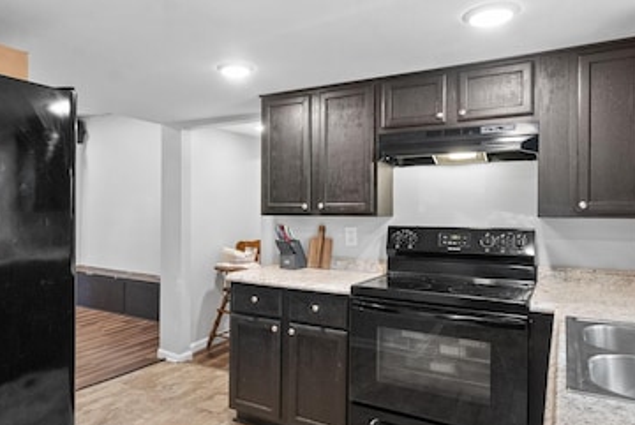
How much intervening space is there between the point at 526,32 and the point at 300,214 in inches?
63.7

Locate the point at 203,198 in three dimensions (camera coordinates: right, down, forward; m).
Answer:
(-1.16, -0.14, 4.82)

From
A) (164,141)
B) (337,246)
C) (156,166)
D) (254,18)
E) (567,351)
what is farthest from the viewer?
(156,166)

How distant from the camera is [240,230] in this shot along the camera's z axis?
5476 millimetres

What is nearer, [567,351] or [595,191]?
[567,351]

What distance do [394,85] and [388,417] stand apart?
1.85 metres

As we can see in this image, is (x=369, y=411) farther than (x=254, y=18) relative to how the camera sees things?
Yes

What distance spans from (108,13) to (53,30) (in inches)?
13.8

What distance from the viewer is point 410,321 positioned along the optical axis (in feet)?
8.29

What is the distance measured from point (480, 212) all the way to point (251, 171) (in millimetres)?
3228

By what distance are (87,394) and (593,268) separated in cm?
338

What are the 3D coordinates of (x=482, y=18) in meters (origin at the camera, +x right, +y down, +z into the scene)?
(0.66, -0.80, 2.10)

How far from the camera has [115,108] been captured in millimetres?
3654

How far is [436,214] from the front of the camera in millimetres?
3170

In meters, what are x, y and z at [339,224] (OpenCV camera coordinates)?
(0.13, 0.08, 3.48)

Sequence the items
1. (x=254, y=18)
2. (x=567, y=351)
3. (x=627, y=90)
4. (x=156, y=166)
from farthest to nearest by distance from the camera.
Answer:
(x=156, y=166)
(x=627, y=90)
(x=254, y=18)
(x=567, y=351)

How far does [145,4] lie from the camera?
185 cm

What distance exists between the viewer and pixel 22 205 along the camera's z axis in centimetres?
171

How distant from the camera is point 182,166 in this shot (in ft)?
14.2

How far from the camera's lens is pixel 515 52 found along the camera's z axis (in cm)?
262

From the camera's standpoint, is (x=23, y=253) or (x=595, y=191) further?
(x=595, y=191)

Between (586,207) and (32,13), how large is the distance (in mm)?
2668

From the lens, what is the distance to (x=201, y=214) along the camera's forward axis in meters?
4.78
